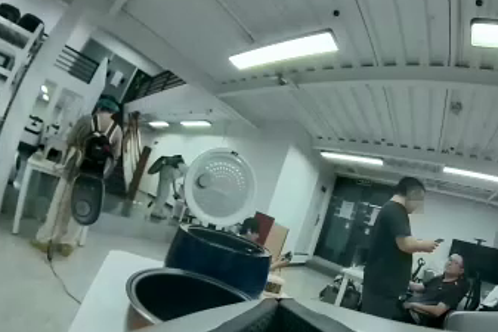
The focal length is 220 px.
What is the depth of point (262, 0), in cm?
173.0
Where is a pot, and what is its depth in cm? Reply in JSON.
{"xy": [217, 254], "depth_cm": 48.2}
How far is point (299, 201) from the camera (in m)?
4.558
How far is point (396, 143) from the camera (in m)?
3.593
